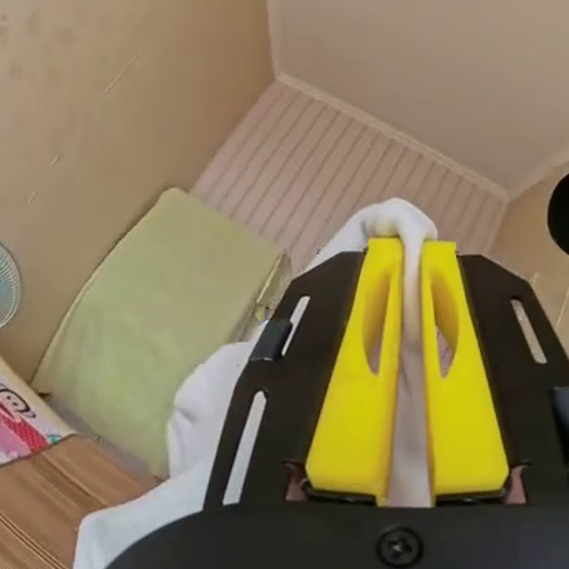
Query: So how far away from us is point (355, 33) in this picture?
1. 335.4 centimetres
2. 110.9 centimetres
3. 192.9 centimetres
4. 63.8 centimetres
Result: 3.
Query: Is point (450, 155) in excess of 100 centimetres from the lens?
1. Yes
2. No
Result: 1.
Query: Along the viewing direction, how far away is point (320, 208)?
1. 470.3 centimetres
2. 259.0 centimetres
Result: 2.
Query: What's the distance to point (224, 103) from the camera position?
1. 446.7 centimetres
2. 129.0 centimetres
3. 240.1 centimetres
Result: 3.
